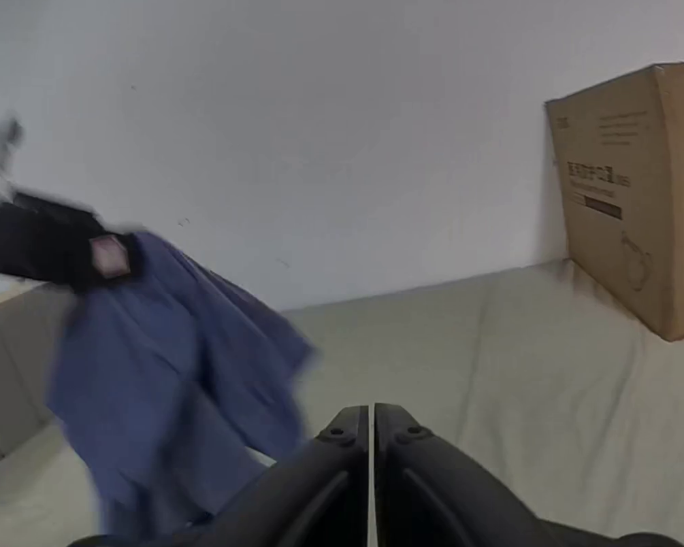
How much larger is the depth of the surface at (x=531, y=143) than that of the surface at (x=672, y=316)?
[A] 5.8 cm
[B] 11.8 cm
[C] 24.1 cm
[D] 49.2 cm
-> D
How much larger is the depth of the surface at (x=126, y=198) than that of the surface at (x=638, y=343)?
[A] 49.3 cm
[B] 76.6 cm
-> B
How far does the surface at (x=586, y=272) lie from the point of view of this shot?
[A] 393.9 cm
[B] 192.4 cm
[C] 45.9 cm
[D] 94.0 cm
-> D
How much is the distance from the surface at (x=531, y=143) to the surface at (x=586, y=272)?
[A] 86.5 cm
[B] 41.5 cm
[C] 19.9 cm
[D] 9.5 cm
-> B
